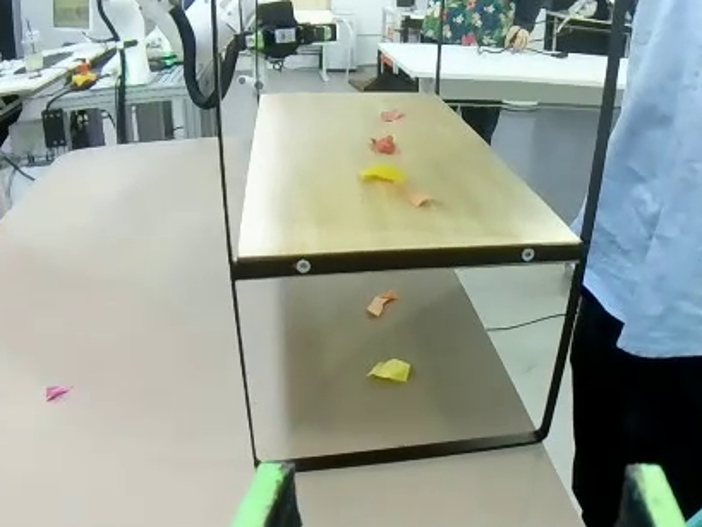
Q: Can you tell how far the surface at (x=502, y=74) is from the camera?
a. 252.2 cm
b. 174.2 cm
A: b.
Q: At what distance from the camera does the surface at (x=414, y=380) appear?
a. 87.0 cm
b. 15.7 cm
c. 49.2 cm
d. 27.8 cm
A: c.
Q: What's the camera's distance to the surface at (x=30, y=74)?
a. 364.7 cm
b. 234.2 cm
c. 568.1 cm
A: b.
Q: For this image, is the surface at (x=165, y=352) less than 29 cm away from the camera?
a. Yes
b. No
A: b.
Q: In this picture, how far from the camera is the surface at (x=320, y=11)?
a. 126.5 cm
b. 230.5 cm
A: b.
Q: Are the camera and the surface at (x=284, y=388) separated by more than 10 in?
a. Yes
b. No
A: a.
